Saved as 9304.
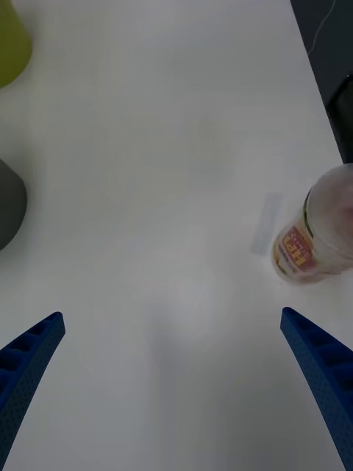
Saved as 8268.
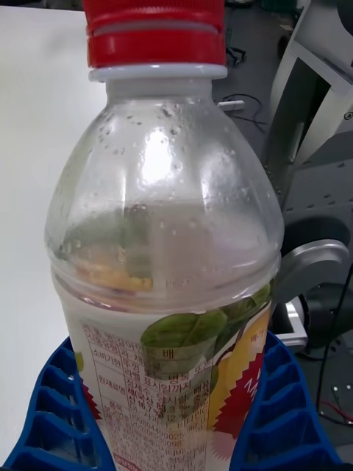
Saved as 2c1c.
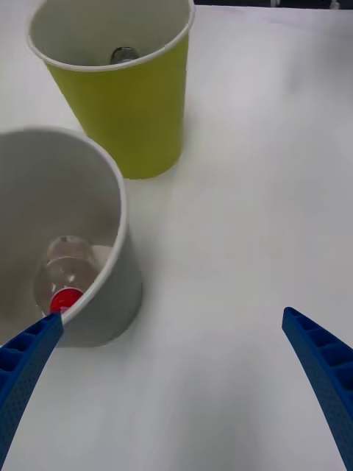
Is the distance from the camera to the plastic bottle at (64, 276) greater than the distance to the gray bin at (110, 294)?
yes
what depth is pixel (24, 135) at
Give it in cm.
27.8
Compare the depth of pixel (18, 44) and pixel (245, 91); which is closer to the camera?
pixel (245, 91)
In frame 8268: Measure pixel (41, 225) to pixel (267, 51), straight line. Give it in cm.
359.1
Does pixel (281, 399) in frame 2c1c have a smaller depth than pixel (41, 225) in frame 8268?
no
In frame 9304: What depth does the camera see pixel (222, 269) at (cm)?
34.2
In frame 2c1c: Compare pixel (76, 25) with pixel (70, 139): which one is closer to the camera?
pixel (70, 139)
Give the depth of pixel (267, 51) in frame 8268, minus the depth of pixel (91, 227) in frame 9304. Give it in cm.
267.7
